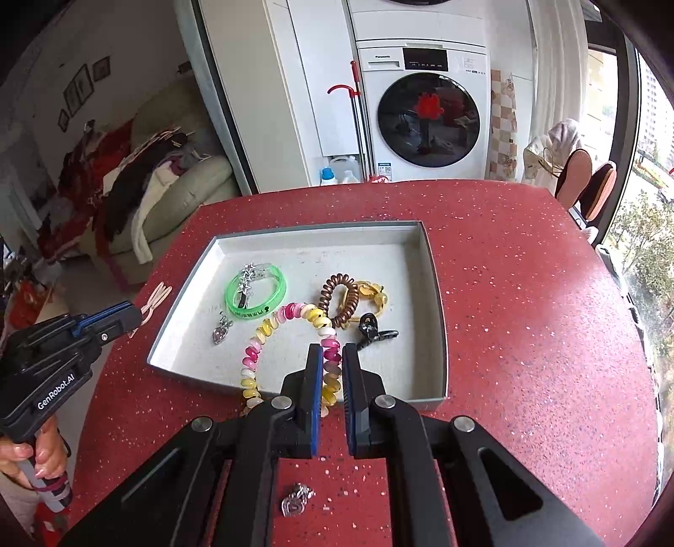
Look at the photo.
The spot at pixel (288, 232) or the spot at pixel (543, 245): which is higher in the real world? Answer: the spot at pixel (288, 232)
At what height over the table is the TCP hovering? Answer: 99 mm
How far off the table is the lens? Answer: 218 mm
